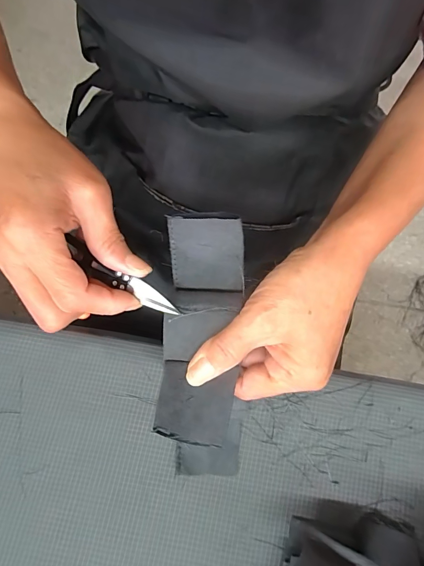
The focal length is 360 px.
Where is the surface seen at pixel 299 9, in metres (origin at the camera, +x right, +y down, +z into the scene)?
(0.043, -0.133, 0.183)

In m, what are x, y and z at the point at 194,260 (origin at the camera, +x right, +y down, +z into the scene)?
(-0.011, -0.013, 0.222)

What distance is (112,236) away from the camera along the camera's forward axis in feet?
0.658

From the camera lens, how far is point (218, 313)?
0.682 feet

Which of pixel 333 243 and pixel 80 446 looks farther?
pixel 80 446

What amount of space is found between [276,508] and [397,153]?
0.791ft

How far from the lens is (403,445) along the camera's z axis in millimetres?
249

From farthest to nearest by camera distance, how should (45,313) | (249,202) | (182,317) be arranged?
(249,202), (182,317), (45,313)

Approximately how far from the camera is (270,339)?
0.186m

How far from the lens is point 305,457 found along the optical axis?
246 mm

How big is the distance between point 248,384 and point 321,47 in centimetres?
18.9

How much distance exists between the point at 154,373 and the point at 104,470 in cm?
7.6

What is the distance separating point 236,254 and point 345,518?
0.637 ft

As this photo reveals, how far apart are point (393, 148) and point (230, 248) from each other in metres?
0.116

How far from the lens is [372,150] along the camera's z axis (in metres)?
0.236

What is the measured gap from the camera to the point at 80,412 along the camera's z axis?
10.15 inches

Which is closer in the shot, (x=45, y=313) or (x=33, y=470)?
(x=45, y=313)

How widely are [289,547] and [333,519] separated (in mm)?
35

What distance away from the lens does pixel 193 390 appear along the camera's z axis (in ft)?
0.652

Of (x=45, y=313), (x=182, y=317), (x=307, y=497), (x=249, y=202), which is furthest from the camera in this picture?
(x=249, y=202)

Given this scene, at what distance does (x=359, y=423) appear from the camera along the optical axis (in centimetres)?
25.3

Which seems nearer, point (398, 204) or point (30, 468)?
point (398, 204)

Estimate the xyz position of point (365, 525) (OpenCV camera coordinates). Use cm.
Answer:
(10.3, 16.2, 22.8)
